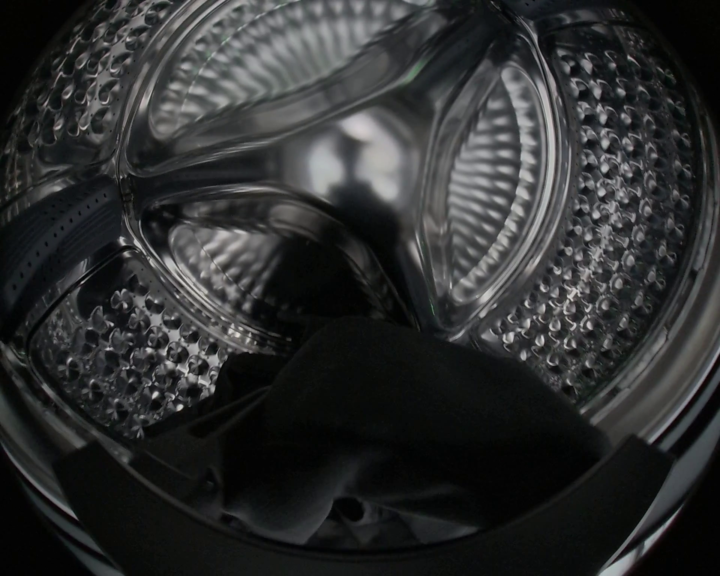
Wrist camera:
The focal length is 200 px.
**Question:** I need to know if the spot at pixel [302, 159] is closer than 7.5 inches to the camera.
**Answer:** Yes.

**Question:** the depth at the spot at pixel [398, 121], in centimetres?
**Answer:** The camera is 10.3 centimetres from the spot at pixel [398, 121].

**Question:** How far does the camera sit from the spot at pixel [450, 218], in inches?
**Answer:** I'd say 6.4 inches.

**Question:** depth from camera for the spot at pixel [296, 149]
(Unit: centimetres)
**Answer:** Depth: 11.1 centimetres.

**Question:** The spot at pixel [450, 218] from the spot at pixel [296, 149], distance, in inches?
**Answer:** It's about 5.5 inches.

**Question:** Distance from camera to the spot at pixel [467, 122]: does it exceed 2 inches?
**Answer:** Yes.

